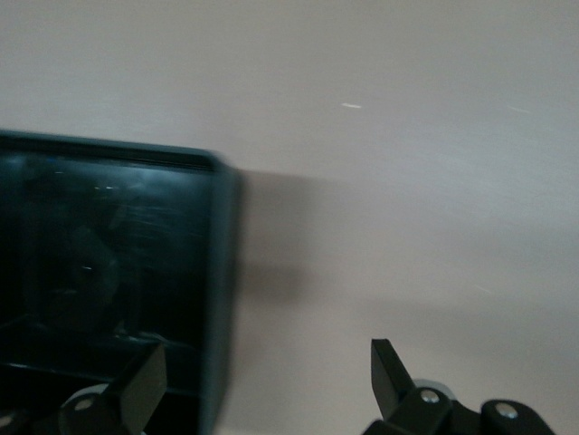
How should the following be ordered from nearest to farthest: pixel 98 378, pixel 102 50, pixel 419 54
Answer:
pixel 419 54 → pixel 102 50 → pixel 98 378

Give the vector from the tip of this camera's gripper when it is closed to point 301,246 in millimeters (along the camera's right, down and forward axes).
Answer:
(20, -35, 156)

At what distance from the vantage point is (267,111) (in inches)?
12.25

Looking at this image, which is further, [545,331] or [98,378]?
[98,378]

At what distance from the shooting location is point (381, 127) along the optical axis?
303mm

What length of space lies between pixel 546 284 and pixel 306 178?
0.228 metres

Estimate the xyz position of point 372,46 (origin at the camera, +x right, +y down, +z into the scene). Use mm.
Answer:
(69, -147, 297)

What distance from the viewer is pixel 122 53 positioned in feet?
1.047

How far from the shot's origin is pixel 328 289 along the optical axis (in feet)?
1.052

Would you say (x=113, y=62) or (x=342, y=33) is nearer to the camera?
(x=342, y=33)

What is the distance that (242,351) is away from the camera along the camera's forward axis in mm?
335

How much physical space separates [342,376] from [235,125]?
25.2 centimetres

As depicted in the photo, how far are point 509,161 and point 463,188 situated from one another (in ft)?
0.143

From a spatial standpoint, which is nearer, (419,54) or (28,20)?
(419,54)

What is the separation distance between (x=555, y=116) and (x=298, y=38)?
0.225m

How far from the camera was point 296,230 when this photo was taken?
1.046 ft

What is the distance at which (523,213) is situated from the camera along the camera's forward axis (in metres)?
0.297

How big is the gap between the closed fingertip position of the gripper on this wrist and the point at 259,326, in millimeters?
173

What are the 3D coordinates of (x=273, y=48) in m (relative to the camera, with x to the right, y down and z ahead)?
(-0.016, -0.149, 0.305)

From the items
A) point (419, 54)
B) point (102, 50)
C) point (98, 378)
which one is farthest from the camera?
point (98, 378)

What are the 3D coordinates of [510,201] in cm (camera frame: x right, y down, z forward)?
(18.7, -1.5, 29.7)

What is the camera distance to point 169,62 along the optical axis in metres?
0.315

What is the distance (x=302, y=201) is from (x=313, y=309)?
0.328 ft

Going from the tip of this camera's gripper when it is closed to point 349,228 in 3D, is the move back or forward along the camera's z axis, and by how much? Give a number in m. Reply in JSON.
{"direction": "forward", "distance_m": 0.150}

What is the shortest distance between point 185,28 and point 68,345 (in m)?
0.325

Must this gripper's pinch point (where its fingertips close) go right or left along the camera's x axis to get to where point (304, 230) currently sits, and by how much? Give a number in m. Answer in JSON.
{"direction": "right", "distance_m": 0.022}

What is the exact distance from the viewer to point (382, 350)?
13.5 centimetres
